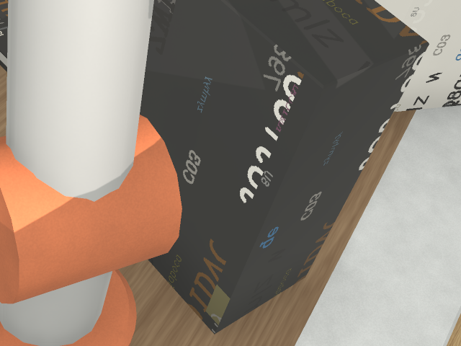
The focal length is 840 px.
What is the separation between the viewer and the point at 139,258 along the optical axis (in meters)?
0.312

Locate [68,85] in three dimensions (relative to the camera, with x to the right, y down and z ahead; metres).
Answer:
(-0.049, -0.027, 0.254)

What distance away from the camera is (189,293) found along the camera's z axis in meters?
0.408

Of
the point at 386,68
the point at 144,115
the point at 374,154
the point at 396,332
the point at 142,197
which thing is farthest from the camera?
the point at 374,154

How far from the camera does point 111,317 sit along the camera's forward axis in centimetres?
35.5

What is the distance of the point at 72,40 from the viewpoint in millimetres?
245

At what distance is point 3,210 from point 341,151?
14.8 cm

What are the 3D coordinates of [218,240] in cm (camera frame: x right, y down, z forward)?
(-0.5, 3.0, 37.6)

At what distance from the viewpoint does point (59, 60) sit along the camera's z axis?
0.250m

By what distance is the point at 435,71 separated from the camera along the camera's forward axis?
55.7 cm

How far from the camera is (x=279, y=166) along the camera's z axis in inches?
12.96

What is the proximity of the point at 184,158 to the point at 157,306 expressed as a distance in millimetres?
81

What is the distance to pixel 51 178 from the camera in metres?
0.276

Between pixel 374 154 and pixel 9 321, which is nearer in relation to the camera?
pixel 9 321

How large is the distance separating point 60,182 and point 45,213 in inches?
0.45

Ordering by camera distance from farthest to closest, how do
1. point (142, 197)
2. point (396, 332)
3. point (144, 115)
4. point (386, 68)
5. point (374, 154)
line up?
point (374, 154)
point (396, 332)
point (144, 115)
point (386, 68)
point (142, 197)

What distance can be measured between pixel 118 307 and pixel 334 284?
0.458 feet

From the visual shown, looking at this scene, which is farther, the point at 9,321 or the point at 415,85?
the point at 415,85

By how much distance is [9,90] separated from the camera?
0.271 metres

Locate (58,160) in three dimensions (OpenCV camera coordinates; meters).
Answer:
(-0.056, -0.004, 0.271)

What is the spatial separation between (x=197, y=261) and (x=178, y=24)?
0.114 meters

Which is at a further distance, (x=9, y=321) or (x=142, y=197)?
(x=9, y=321)

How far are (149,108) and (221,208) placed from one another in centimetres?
5.7
